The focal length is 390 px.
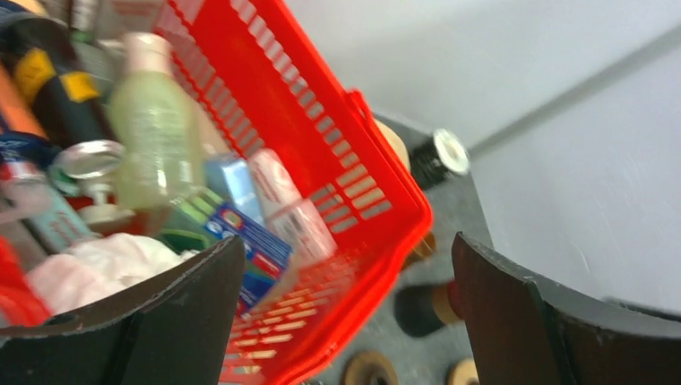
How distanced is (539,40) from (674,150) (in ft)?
1.109

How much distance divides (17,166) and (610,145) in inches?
38.53

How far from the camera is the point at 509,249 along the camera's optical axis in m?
0.952

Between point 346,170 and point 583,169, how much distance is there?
68.4cm

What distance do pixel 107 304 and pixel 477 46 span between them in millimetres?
778

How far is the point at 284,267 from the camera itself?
1.327 ft

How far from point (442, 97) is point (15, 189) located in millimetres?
756

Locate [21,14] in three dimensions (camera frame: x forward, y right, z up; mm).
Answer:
(356, -289, 161)

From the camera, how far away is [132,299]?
0.084 m

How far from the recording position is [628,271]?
750 mm

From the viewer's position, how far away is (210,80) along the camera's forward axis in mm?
484

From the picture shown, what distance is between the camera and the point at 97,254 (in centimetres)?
30.6

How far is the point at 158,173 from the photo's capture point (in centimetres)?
38.7

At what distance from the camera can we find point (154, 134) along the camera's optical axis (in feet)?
1.283

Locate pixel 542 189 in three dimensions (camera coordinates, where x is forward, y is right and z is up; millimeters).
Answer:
(910, 485, 8)

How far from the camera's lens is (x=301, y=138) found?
17.36 inches

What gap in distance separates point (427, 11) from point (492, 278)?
25.22 inches

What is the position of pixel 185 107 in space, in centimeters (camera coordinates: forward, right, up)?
(42.5, -16.8, 9.2)

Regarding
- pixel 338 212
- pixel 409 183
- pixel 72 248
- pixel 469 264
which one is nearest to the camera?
pixel 469 264

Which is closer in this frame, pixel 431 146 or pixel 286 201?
pixel 286 201

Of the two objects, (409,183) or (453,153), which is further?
(453,153)

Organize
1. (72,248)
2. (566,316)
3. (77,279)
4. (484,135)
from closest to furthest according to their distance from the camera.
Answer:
(566,316), (77,279), (72,248), (484,135)
